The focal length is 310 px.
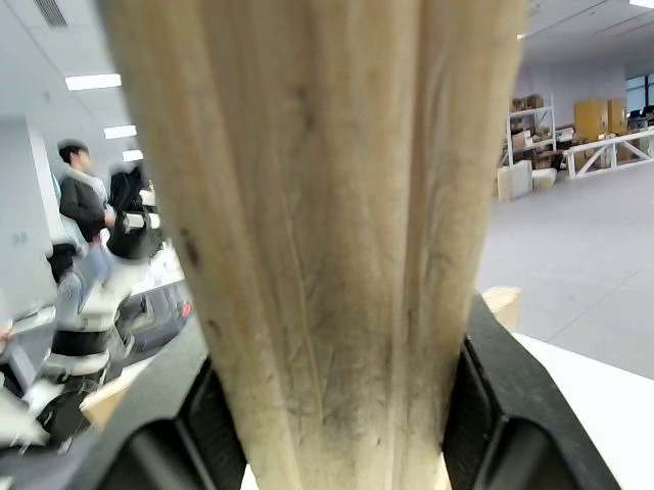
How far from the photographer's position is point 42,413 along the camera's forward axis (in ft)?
1.173

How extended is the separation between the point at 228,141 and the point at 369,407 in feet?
0.181

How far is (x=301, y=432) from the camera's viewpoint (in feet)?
0.210

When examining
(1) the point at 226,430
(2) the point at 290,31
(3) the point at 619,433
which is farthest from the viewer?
(3) the point at 619,433

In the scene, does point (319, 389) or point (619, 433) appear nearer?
point (319, 389)

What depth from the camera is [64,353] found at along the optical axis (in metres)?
0.396

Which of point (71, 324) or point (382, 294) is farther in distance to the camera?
point (71, 324)

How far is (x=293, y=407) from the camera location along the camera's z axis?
0.061m

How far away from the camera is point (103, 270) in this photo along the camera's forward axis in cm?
38.7

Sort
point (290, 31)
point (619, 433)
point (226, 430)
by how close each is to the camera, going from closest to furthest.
point (290, 31)
point (226, 430)
point (619, 433)

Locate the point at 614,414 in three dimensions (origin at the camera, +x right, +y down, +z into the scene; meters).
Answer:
(0.324, 0.182, 0.358)

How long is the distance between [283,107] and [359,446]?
0.067 meters

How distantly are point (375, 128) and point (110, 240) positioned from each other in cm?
42.9

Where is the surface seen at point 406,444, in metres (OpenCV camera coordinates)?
(0.015, 0.041, 0.069)

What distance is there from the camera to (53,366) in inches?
15.11

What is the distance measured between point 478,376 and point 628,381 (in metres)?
0.509

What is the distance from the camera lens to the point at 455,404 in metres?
0.065

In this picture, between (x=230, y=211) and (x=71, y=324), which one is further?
(x=71, y=324)

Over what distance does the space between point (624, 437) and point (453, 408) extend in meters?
0.420

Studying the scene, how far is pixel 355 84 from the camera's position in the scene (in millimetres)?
45

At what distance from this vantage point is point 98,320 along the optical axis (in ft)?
1.357

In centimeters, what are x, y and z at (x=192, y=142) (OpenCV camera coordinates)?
(-2.2, -1.8, 4.7)

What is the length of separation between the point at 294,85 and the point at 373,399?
57mm
